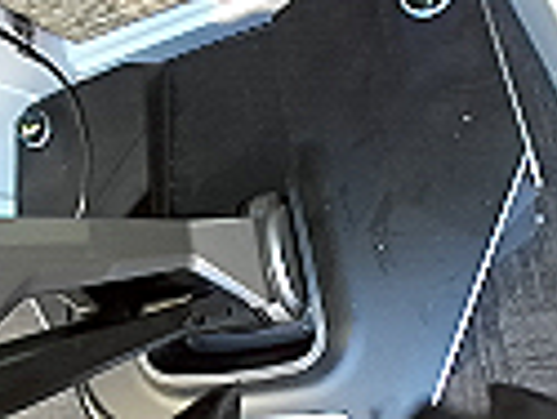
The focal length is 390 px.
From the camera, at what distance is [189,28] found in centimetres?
76.6

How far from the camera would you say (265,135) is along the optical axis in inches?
19.84

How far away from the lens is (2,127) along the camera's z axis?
26.81 inches

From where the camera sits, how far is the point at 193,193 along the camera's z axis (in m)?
0.521

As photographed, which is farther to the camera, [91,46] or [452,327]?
[91,46]

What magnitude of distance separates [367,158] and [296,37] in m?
0.181

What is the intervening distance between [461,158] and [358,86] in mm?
139

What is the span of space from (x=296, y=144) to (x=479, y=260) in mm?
232

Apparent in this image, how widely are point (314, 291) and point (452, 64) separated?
0.281 m

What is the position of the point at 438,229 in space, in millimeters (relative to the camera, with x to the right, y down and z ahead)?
(163, 20, 384)

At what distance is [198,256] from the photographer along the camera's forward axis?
0.277m

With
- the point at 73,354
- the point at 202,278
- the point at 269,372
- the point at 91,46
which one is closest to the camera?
the point at 73,354

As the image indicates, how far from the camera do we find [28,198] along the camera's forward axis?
0.589m

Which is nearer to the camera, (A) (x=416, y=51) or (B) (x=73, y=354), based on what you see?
(B) (x=73, y=354)

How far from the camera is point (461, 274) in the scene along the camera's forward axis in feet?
1.209

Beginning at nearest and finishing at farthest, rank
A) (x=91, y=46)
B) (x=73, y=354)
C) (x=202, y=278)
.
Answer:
(x=73, y=354), (x=202, y=278), (x=91, y=46)

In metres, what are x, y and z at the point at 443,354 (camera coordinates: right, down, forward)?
(0.160, 0.140, 0.364)

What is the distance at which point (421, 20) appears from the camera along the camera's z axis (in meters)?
0.422

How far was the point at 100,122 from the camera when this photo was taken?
56.5 cm

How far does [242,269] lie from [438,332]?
0.206 m

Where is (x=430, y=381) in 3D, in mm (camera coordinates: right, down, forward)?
(147, 166, 364)

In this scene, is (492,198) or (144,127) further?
(144,127)

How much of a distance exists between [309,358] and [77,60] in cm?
77.4
